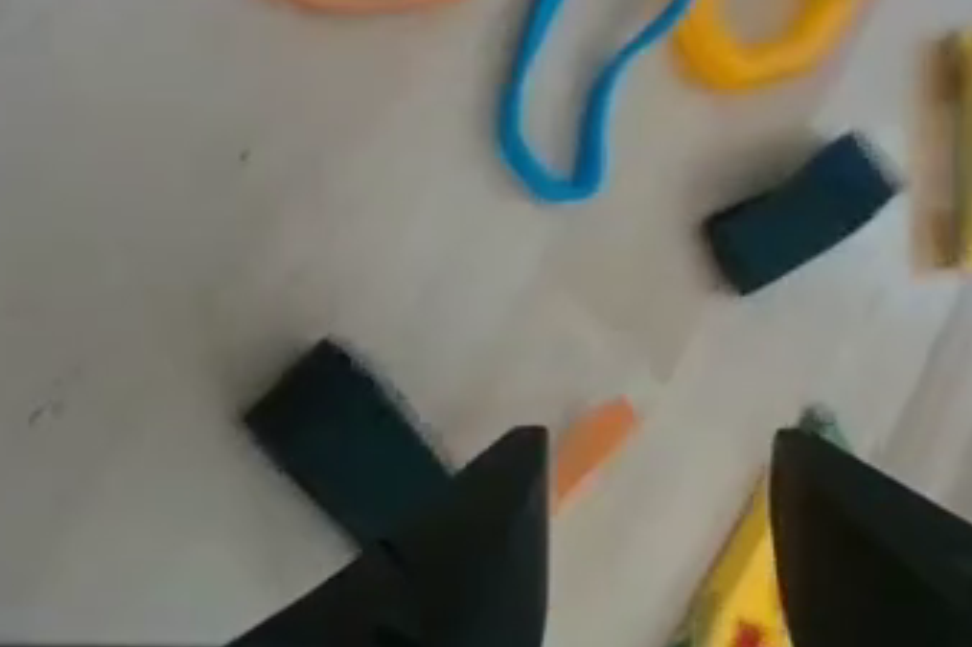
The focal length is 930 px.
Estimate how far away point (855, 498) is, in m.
0.086
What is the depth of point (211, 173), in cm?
14.2
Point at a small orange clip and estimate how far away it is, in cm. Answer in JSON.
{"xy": [588, 438], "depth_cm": 19.9}
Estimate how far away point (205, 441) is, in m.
0.147
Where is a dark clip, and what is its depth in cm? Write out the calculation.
Position in the image: (349, 427)
Edges: (306, 491), (395, 402)
Size in the image = √((395 - 306)² + (491 - 402)²) = 126 px
Physical size ≈ 2.0 cm
Distance from the camera = focal length × physical size / size in the image = 930 × 2.0 / 126 = 14.8 cm
